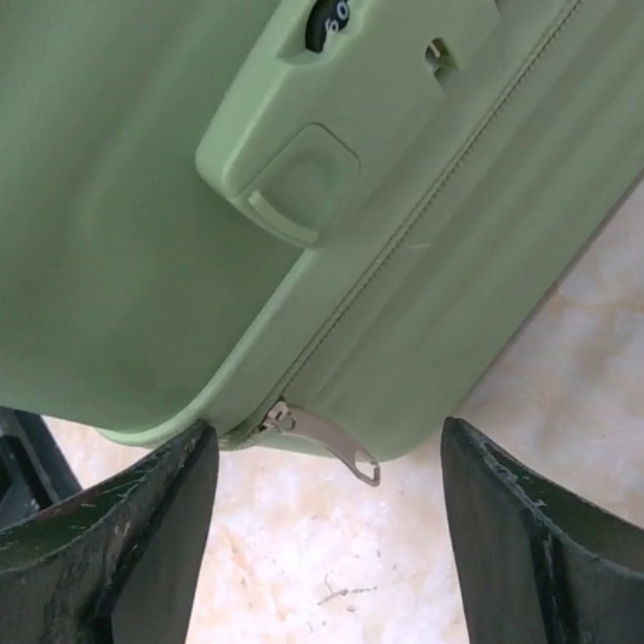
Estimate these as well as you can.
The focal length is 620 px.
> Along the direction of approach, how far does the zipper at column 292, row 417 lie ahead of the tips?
About 0.009 m
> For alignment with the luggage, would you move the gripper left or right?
Left
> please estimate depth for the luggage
About 0.115 m
